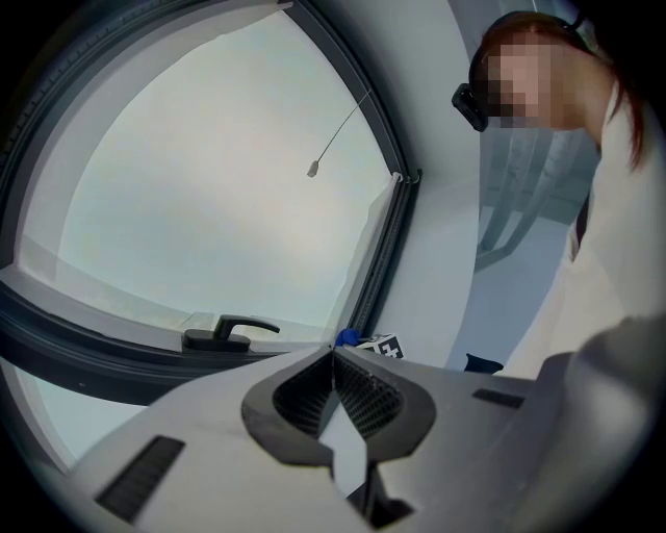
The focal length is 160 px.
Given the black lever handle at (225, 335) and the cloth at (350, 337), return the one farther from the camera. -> cloth
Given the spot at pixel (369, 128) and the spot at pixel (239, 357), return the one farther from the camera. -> spot at pixel (369, 128)
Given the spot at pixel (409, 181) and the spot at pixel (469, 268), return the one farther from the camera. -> spot at pixel (409, 181)
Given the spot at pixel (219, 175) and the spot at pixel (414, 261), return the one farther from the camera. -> spot at pixel (414, 261)
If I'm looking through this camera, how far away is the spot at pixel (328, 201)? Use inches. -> 15.0
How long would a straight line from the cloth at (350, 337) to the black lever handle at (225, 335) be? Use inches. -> 13.6
